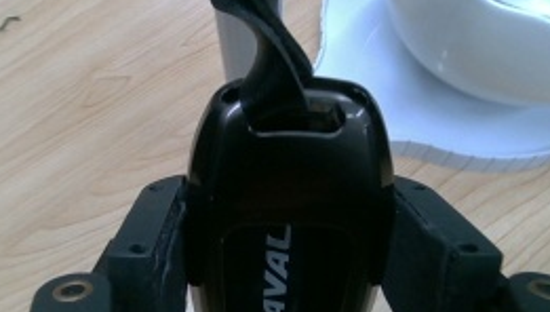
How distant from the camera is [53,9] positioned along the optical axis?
0.946ft

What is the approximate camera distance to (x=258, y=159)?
91mm

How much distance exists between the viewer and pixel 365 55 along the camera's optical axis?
262 mm

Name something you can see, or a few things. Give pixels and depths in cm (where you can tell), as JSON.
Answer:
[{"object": "black key fob", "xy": [285, 270], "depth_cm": 9.5}, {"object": "white post", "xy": [239, 49]}]

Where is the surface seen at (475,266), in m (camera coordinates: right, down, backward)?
(0.031, 0.017, -0.073)

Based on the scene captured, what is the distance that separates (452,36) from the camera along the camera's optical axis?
0.644ft

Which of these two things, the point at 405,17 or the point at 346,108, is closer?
the point at 346,108

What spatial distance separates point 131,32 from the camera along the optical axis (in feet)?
0.918

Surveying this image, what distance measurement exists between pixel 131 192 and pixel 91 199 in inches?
0.84

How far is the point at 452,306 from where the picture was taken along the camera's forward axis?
0.075 meters

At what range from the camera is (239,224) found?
0.304ft

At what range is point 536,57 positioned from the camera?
0.181m

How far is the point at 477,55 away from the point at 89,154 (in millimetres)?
193

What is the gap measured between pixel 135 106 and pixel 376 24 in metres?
0.144

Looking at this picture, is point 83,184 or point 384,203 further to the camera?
point 83,184

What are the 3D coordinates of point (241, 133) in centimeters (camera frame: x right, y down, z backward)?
(-0.7, -0.4, -9.0)
